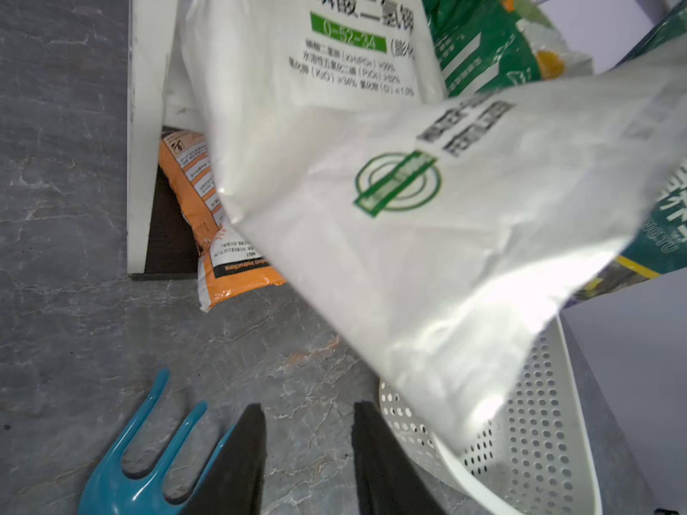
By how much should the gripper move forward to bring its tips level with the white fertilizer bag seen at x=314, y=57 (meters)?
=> 0.090 m
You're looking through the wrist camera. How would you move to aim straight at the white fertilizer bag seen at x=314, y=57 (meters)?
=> 0.004 m to the right, 0.103 m up
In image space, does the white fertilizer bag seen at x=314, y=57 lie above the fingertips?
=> yes
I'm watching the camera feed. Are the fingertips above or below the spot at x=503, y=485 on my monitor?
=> above
